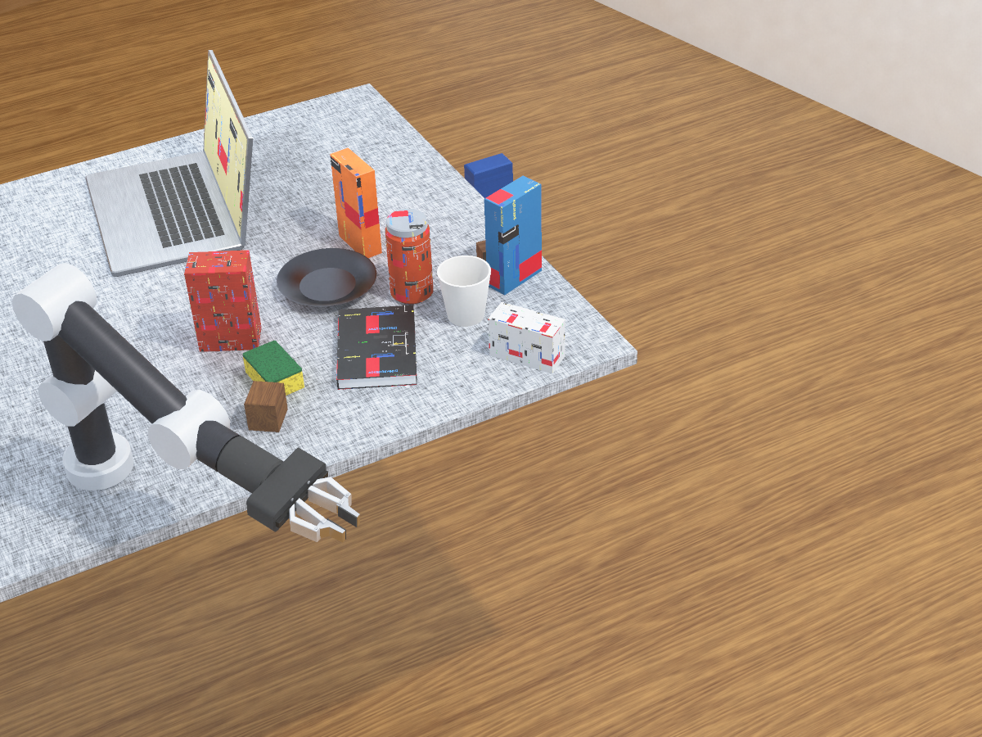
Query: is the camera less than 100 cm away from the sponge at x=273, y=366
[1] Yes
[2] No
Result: 2
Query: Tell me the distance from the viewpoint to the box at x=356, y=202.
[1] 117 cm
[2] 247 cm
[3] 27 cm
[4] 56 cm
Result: 2
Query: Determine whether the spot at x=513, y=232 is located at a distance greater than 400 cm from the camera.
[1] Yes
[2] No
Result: 2
